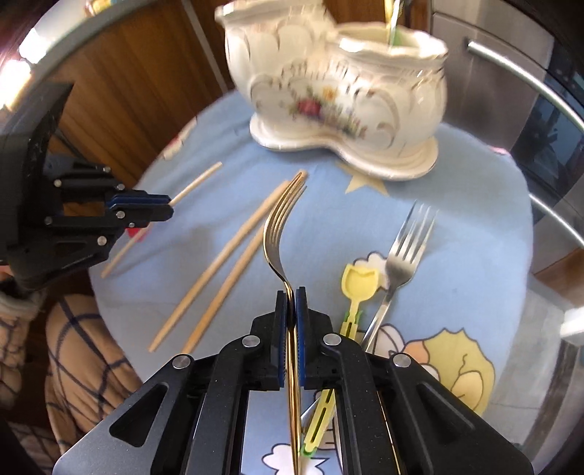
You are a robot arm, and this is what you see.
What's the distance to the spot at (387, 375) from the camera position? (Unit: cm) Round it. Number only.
6
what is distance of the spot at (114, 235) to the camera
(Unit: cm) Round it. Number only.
11
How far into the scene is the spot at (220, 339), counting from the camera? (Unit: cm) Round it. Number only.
15
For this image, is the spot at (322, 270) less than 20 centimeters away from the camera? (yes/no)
Yes
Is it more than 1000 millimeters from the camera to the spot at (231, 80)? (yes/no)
No
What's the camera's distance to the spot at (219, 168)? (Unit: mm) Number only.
223
